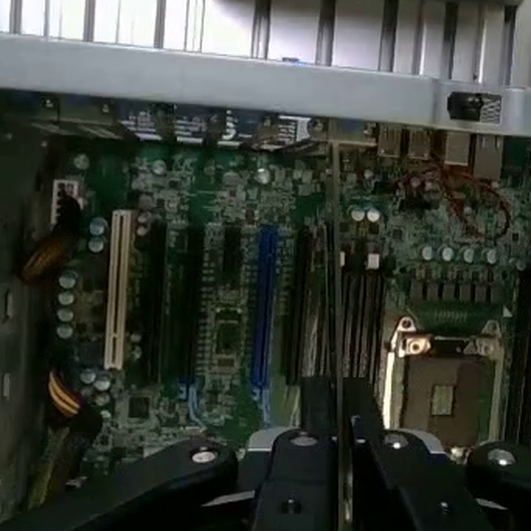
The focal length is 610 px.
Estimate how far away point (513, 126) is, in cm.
21.4
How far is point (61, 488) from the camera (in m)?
0.268
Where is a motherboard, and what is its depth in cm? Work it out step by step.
Pixel: (190, 294)
Opposite edges: (49, 307), (516, 287)
Span in pixels = √((516 - 49)² + (307 - 287)²) = 467 px
True span ≈ 27.8 cm
Distance = focal length · true span / span in pixels = 610 · 27.8 / 467 = 36.3 cm
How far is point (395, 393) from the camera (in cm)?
37.3
